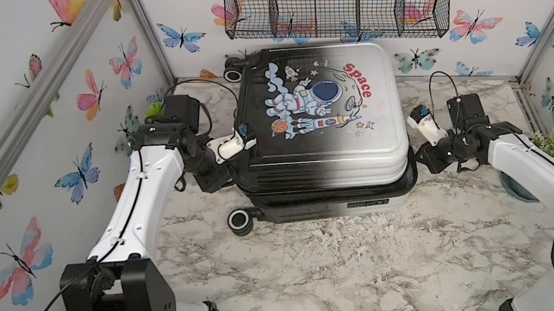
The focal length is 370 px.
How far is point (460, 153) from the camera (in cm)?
75.8
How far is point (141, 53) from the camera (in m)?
1.114
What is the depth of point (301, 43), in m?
1.167
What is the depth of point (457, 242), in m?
0.887
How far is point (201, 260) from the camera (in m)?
0.863
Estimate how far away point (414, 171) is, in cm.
88.9
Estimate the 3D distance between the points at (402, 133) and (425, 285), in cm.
34.7
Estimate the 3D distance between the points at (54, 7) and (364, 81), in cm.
69.1
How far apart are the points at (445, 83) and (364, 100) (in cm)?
47.5
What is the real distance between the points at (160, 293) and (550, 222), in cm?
89.2
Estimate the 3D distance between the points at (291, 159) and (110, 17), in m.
0.629
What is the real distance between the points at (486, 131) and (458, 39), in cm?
57.8
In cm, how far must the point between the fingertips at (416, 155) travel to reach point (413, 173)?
5.4
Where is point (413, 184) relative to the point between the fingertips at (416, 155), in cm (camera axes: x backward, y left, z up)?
5.6, 2.0, -6.1
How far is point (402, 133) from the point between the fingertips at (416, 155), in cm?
13.7
